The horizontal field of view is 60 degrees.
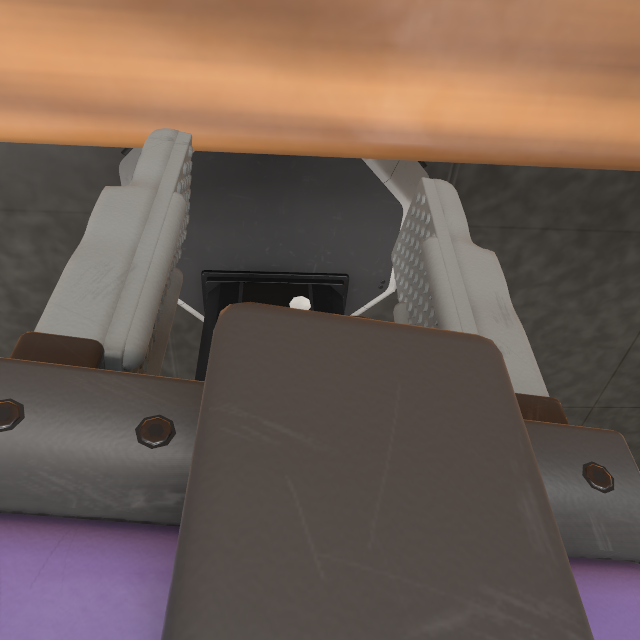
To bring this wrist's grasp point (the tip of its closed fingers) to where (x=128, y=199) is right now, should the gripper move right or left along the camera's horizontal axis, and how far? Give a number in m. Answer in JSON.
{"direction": "left", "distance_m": 0.034}

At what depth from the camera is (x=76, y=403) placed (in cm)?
6.8

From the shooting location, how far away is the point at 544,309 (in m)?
1.358

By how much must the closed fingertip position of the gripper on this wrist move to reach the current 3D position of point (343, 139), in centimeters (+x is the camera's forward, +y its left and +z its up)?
(7.4, -1.5, 4.1)

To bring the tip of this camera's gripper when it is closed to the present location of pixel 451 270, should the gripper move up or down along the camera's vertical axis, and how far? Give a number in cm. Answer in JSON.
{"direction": "down", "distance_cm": 2.3}

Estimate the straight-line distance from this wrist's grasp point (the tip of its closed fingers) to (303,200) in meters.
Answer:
0.702

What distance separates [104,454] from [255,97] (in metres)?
0.183

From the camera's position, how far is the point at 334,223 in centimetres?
87.1

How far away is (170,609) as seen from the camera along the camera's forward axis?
37 millimetres

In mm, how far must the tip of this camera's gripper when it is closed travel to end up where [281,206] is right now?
707

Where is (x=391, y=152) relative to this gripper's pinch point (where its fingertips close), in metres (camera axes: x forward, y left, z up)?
(0.081, -0.036, 0.038)

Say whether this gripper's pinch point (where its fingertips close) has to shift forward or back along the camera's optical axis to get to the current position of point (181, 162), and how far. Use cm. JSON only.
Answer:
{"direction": "back", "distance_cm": 2.5}

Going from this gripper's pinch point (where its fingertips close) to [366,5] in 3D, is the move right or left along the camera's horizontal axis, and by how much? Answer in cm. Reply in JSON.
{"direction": "right", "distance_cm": 2.2}

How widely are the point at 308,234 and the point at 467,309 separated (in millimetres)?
781

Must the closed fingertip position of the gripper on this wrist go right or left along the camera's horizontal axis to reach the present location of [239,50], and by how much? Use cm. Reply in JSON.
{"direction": "left", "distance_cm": 2.5}

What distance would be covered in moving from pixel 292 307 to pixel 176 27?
0.587 ft

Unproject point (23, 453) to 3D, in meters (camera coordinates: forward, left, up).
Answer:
(0.063, 0.034, -0.015)

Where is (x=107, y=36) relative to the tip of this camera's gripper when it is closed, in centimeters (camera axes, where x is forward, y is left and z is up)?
(4.4, 7.1, 6.8)

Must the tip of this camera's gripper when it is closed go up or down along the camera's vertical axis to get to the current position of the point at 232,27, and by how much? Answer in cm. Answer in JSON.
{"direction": "up", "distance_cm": 7.2}

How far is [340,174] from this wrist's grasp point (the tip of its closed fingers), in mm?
686
